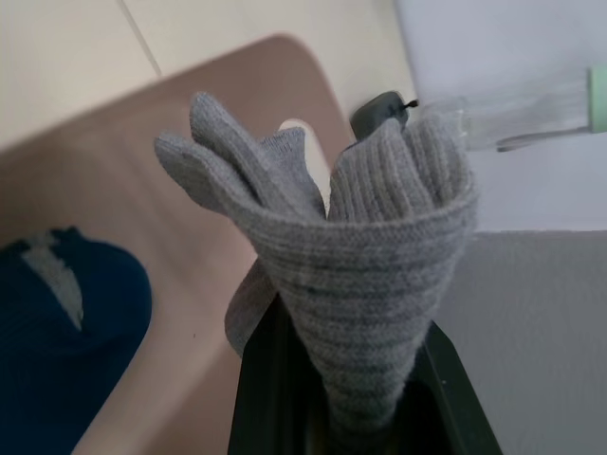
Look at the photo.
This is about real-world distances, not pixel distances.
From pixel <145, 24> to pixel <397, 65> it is 423 millimeters.
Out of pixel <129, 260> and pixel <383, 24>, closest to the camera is pixel <129, 260>.
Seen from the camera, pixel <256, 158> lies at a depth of 66 millimeters.
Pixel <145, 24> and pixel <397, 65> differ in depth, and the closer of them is pixel <145, 24>.
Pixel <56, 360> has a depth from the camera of 157 millimeters.
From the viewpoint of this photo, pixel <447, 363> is 62 millimeters away.
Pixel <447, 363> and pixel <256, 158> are 48 millimeters apart.
